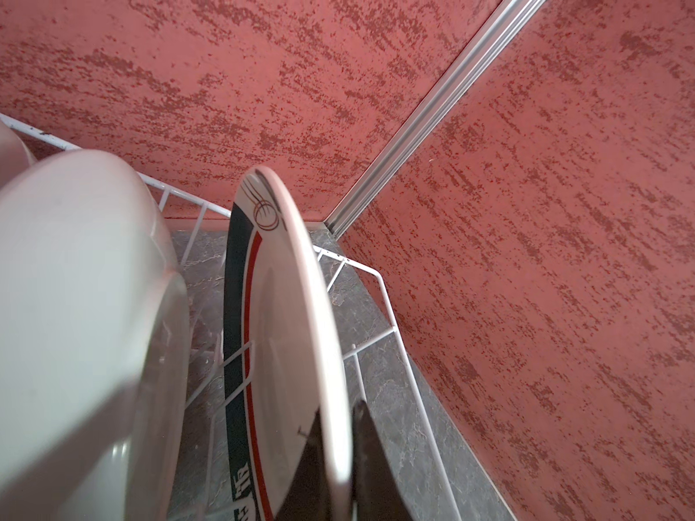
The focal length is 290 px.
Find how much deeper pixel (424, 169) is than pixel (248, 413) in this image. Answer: 33.6 centimetres.
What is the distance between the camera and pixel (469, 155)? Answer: 46.2 centimetres.
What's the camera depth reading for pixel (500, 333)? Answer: 46.0 centimetres.
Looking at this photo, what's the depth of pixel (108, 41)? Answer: 18.5 centimetres.
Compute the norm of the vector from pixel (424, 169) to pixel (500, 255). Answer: 17.9 centimetres.
